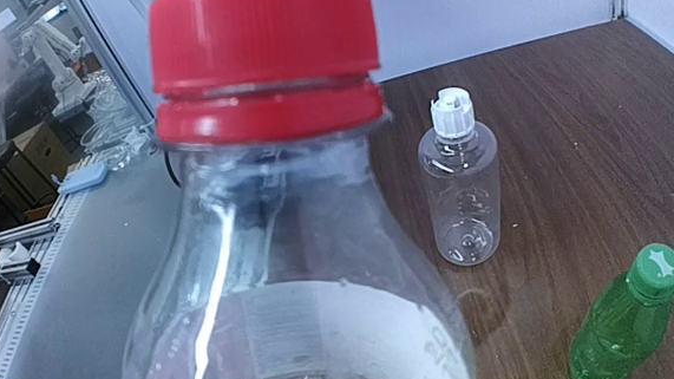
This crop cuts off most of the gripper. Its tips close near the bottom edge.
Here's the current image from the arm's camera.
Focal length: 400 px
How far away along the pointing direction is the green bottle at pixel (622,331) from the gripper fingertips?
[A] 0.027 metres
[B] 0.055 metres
[B] 0.055 metres

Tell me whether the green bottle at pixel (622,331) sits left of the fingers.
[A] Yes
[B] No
[B] No

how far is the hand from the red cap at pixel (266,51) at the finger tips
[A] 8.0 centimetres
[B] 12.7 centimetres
[A] 8.0 centimetres

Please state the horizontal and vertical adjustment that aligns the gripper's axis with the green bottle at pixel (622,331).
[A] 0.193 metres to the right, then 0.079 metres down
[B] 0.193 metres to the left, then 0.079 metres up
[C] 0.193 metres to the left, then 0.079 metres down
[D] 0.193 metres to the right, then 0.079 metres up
[A] 0.193 metres to the right, then 0.079 metres down

